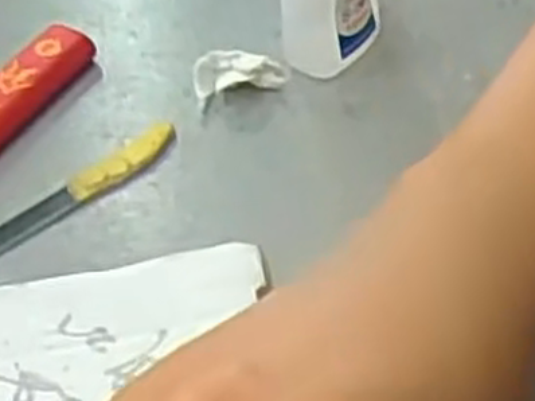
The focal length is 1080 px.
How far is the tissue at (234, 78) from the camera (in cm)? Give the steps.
Opposite edges: (194, 93), (285, 67)
Physical size ≈ 3.0 cm
Apparent size = √((285 − 194)² + (93 − 67)²) = 95 px
Distance from the camera = focal length × physical size / apparent size = 1080 × 3.0 / 95 = 34.1 cm
